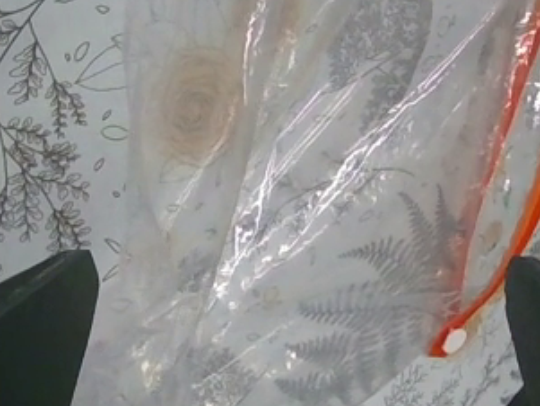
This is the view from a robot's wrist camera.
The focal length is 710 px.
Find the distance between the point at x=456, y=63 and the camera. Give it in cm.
about 32.5 centimetres

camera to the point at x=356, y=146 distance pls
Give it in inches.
about 11.8 inches

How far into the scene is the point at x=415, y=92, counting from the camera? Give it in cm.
about 31.3 centimetres

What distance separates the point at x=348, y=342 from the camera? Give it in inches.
about 13.5 inches

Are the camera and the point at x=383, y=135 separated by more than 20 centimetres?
yep

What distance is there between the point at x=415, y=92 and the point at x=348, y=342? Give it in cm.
about 12.4 centimetres

